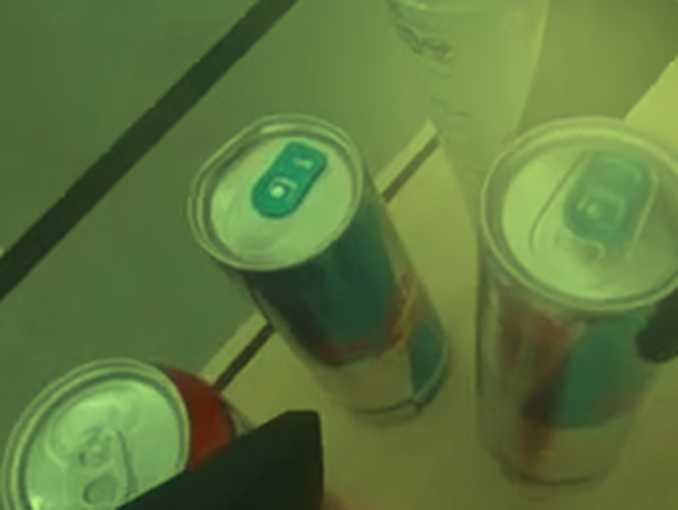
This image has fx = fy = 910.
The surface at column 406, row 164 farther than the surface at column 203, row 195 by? 19.3 cm
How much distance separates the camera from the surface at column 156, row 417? 26.1 cm
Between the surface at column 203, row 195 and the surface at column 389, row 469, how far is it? 14.1 cm
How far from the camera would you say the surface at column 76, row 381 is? 27.5 cm
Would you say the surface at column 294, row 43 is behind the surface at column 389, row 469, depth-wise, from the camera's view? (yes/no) yes
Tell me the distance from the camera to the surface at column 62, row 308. 162.3 cm
